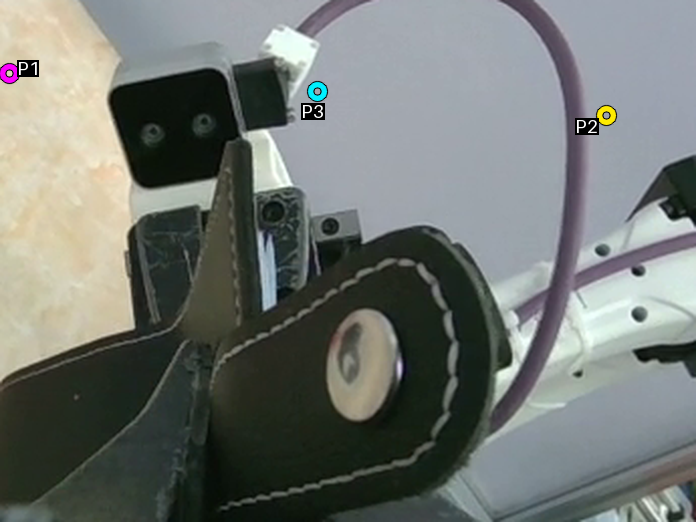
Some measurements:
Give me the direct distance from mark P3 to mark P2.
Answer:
28.5 cm.
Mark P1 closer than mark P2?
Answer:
Yes.
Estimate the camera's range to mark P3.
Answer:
91.6 cm.
